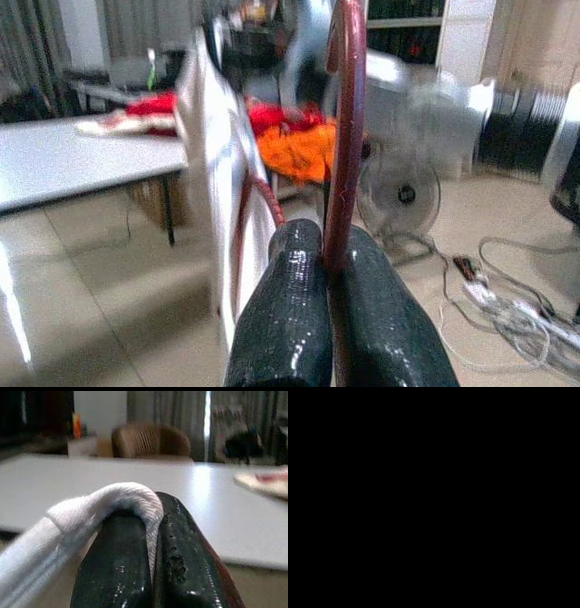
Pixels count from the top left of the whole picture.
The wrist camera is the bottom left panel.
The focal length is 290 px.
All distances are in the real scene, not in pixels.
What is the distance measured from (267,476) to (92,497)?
958 millimetres

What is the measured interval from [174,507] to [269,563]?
1.649 feet

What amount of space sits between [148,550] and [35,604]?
1.53 inches

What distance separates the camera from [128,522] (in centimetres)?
7.3

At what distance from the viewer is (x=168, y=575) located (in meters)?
0.062

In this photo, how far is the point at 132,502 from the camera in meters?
0.076

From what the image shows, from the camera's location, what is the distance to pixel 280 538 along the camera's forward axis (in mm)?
607

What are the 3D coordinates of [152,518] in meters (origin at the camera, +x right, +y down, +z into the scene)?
(0.002, 0.005, 0.075)

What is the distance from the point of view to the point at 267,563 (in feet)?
1.719

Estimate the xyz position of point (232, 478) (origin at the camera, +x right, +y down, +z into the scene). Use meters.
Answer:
(0.294, -0.071, 0.978)

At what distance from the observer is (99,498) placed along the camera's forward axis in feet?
0.259

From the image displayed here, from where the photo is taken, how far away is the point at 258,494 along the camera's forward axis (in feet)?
2.784

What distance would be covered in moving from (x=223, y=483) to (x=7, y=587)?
0.902m

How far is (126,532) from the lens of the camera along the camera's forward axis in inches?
2.73

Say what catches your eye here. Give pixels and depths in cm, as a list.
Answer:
- shirt (107, 503): 7.8 cm
